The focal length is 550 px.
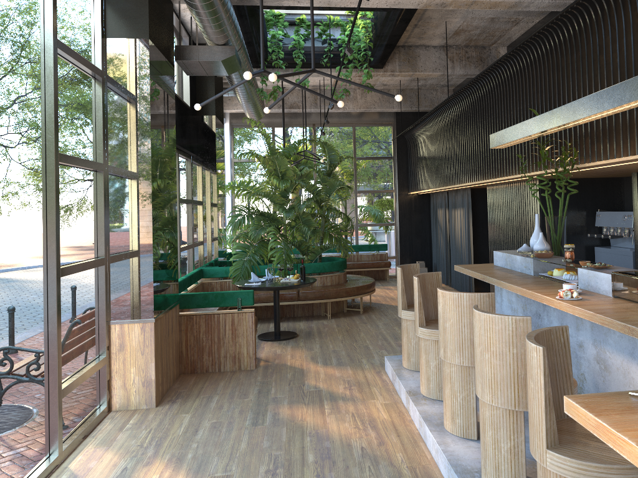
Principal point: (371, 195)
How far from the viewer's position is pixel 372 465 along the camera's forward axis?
11.9 feet

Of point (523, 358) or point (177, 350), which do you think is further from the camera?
point (177, 350)

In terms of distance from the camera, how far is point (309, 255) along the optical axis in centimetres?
954

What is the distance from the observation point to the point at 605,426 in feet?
5.21

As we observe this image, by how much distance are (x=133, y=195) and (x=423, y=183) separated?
769 centimetres

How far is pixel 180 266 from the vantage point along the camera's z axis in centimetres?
783

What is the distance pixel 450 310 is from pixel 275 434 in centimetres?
170

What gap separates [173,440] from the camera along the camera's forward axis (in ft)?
13.6

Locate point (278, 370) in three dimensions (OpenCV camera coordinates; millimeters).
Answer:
(-990, 1873, 5909)

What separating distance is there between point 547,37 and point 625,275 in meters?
3.14

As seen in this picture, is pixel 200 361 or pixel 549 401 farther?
pixel 200 361

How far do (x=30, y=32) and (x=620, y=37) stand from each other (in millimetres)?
4434

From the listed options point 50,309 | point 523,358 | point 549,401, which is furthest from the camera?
point 50,309

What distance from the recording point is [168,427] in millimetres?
4392

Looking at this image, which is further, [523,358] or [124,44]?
[124,44]

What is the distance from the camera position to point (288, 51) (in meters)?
8.75

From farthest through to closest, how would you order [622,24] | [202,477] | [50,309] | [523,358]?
[622,24] > [50,309] > [202,477] > [523,358]

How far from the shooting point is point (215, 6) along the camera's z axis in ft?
16.1

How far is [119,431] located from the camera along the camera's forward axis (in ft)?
14.3

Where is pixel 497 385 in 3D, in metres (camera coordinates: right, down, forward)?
(0.66, 1.00, 2.89)

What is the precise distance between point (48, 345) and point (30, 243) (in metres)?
0.75

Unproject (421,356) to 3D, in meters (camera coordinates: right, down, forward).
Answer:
(0.41, 1.33, 4.56)

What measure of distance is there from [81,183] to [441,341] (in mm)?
3096
